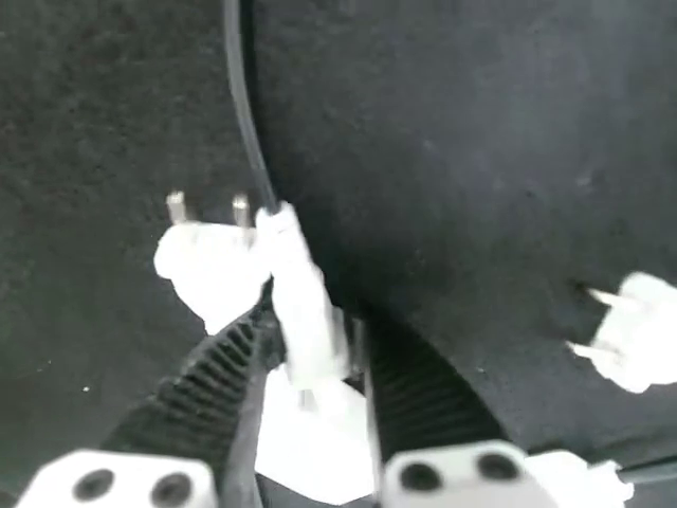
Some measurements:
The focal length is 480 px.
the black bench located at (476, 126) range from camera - 0.09m
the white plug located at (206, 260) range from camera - 0.11m
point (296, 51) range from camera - 0.08m
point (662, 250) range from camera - 0.10m
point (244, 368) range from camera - 0.10m
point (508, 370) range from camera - 0.13m
